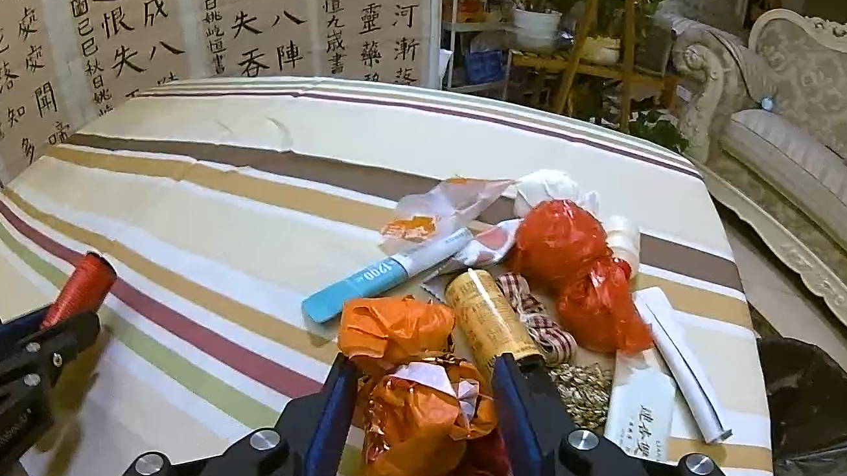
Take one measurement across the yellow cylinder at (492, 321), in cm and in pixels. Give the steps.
True size ≈ 2.4 cm
Edge pixels: (462, 337), (514, 310)
Size in pixels = √((514 − 462)² + (337 − 310)²) = 59 px
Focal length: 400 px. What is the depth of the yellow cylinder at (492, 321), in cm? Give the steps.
Depth = focal length × true size / size in pixels = 400 × 2.4 / 59 = 16.3 cm
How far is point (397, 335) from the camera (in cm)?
11.8
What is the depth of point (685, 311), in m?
0.19
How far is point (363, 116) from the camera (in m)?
0.35
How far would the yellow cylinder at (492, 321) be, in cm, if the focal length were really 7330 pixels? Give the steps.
Depth = focal length × true size / size in pixels = 7330 × 2.4 / 59 = 298.2 cm
